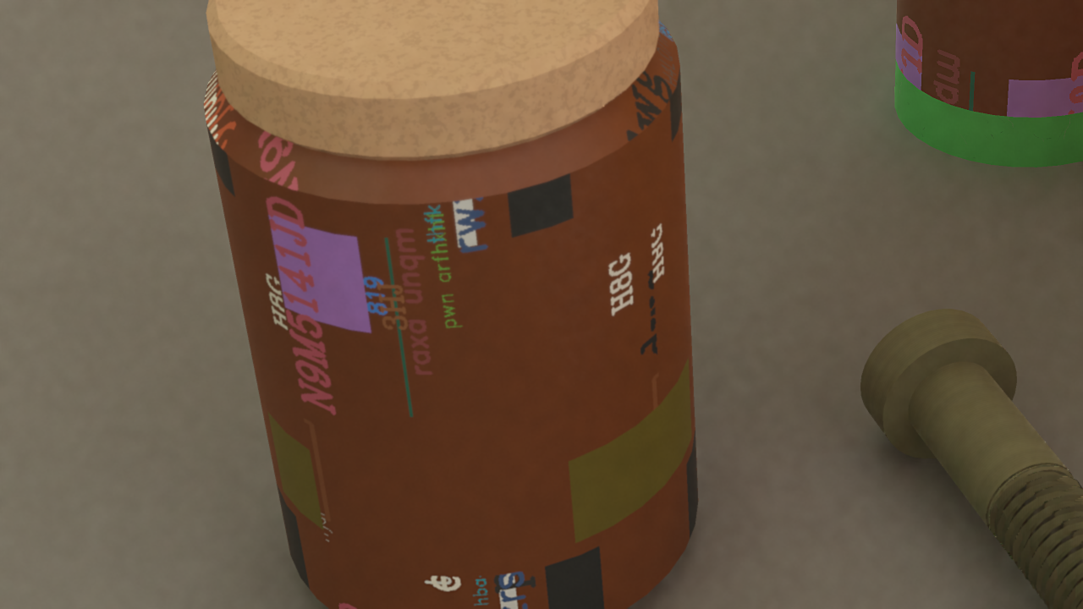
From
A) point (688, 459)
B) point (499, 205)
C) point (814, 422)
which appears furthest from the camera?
point (814, 422)

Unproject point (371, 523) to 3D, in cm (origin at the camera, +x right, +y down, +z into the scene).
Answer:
(-3.2, 4.1, 39.0)

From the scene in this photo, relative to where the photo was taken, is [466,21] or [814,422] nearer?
[466,21]

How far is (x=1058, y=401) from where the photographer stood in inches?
18.17

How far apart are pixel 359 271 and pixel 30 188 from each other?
0.795 ft

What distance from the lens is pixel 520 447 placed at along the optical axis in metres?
0.38

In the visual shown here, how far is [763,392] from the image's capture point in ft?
1.55

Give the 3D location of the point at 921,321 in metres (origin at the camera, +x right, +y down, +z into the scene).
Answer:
(0.080, 0.004, 0.438)

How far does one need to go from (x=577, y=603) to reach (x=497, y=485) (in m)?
0.04

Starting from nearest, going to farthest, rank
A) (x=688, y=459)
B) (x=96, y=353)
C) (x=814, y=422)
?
(x=688, y=459) → (x=814, y=422) → (x=96, y=353)

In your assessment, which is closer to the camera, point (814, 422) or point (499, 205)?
point (499, 205)

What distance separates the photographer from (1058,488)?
0.40m

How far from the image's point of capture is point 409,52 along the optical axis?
34.4cm

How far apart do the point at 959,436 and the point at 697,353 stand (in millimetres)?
83

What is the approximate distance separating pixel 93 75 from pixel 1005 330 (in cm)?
28.6

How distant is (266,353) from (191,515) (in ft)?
0.26

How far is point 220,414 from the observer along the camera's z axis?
480 mm

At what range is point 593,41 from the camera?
0.34m

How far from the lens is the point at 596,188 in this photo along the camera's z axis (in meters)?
0.35

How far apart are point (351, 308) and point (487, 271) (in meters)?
0.03

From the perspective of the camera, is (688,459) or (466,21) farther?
(688,459)

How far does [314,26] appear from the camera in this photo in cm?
35.5

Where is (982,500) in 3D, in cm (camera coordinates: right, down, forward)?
(8.7, 3.9, 41.1)
